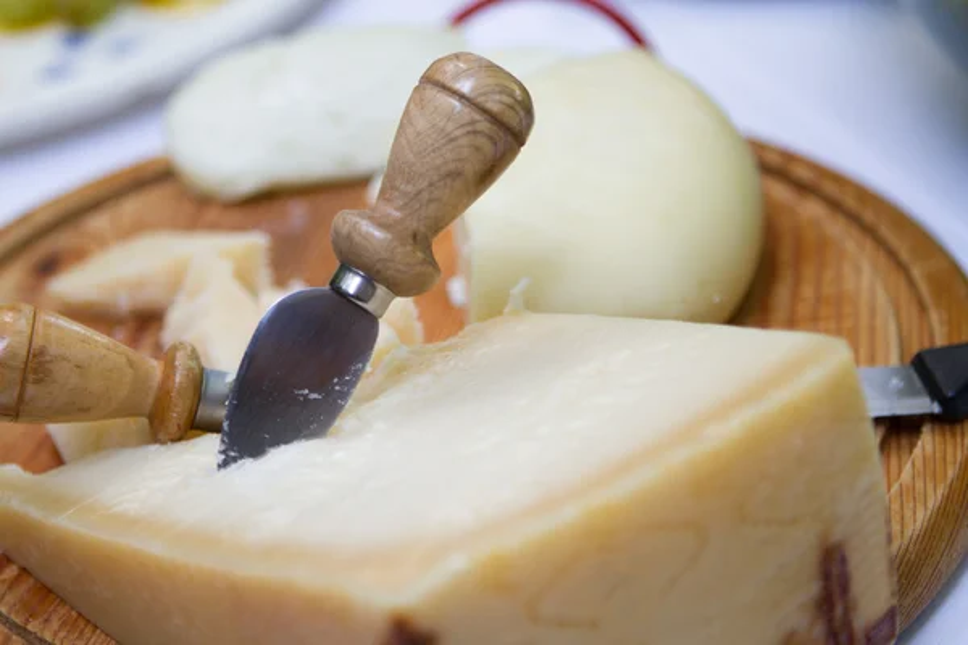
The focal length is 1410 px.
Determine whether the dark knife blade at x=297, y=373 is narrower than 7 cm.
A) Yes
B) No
A
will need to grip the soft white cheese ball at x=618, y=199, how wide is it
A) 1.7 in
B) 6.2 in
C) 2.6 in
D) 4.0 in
D
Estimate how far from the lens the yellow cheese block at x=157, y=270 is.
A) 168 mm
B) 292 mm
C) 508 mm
C
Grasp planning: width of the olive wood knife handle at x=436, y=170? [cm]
2.6 cm
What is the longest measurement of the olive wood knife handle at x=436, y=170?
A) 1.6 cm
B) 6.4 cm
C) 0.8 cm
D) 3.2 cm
B
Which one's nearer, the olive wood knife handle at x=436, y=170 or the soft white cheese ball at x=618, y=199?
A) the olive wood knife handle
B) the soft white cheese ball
A
